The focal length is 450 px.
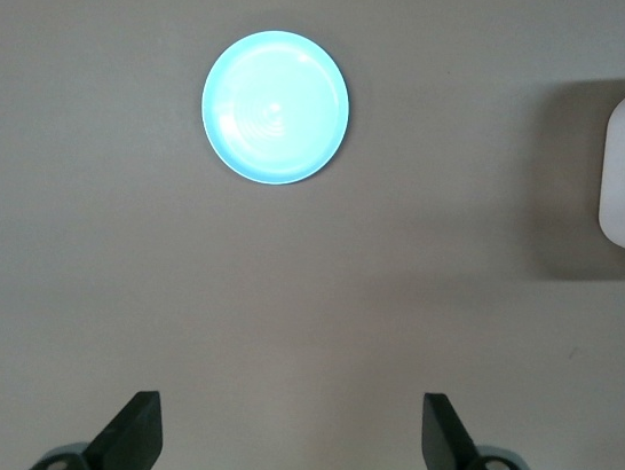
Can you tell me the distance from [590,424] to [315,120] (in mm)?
581

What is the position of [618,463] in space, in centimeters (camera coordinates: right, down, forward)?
(45.1, 33.6, 62.9)

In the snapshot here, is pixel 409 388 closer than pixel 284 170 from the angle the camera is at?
No

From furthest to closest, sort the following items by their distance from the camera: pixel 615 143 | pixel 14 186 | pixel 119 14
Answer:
pixel 14 186 > pixel 119 14 > pixel 615 143

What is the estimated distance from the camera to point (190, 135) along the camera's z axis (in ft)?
1.933

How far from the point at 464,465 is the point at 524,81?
559 millimetres

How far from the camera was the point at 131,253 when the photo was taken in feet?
2.032

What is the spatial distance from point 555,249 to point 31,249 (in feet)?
2.373

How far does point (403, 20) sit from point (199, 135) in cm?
29.6

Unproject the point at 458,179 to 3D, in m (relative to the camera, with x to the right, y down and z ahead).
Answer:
(0.191, -0.072, 0.579)

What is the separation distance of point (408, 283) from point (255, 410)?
0.957 feet

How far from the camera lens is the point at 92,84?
586mm

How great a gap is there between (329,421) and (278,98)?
1.503 ft

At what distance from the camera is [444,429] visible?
0.123 m

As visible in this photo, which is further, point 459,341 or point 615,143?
point 459,341

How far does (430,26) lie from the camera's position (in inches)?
21.73

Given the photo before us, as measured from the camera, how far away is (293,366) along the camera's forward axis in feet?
2.075

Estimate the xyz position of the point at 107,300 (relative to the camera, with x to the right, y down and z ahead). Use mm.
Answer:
(-293, 94, 632)

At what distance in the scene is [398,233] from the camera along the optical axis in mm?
594

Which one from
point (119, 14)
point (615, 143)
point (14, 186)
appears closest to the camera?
point (615, 143)

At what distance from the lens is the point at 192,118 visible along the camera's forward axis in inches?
23.06

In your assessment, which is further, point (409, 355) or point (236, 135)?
point (409, 355)

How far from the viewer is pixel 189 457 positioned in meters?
0.665
